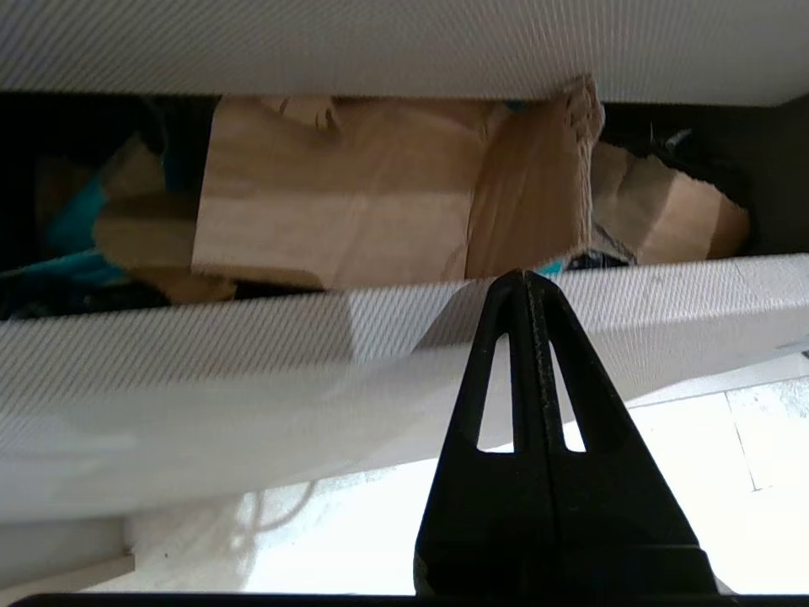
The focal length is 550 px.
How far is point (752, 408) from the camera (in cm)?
81.3
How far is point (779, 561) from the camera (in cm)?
74.7
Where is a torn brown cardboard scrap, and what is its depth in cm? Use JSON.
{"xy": [429, 192], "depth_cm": 16.8}
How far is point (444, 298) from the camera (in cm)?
13.1
